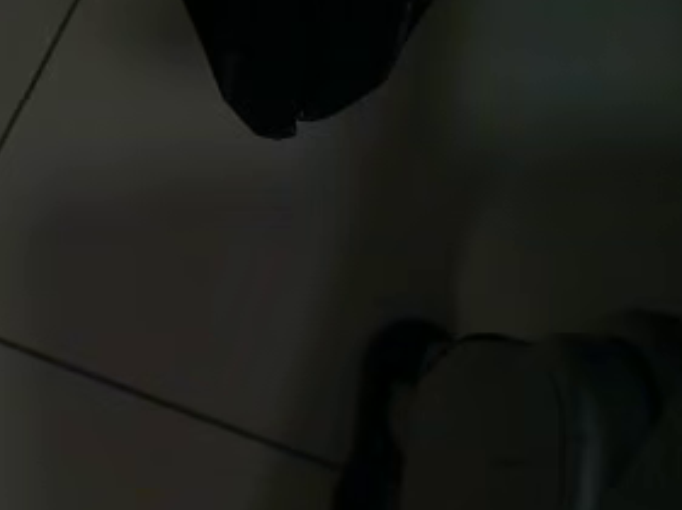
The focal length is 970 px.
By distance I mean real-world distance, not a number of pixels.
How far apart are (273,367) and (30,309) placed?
16.0cm

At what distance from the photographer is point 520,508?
27.5 cm

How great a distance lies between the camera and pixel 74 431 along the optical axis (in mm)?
578

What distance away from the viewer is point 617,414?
0.861 ft

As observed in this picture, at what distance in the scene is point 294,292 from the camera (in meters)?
0.62

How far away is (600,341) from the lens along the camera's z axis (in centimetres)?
28.4

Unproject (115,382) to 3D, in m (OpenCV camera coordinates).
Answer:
(-0.140, 0.079, 0.590)

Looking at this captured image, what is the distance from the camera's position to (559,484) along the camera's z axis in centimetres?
26.3

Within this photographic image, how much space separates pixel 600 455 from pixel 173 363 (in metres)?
0.38

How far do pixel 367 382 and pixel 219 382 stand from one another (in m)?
0.09

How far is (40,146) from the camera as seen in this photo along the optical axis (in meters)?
0.64

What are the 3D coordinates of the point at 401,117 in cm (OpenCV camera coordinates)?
(4.0, -9.4, 67.0)

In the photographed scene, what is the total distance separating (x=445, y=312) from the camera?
62.5cm

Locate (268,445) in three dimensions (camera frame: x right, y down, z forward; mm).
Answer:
(-45, 115, 587)

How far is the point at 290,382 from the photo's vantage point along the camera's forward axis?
60.0cm
